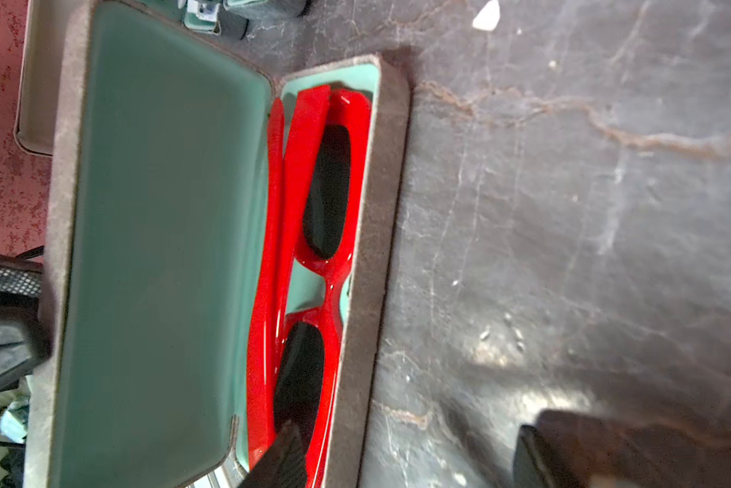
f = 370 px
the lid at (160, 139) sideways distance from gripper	left by 9 centimeters
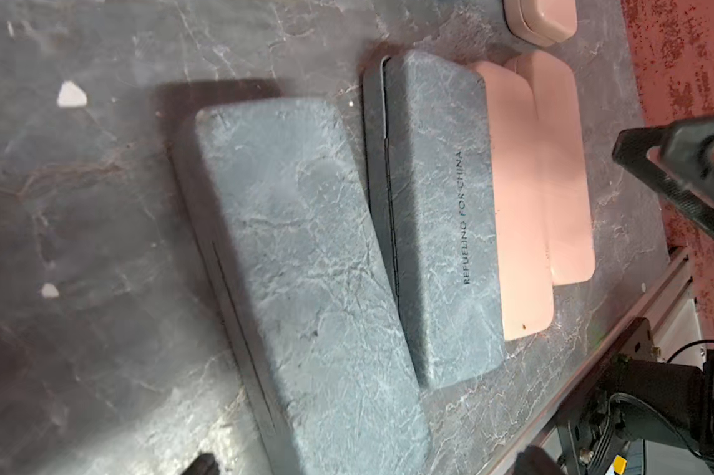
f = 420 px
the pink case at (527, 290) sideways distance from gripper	right by 10 centimeters
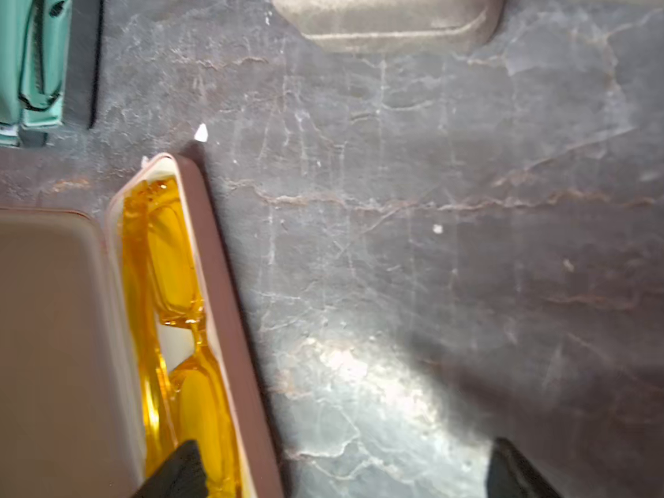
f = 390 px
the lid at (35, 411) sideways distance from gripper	left by 13 centimeters
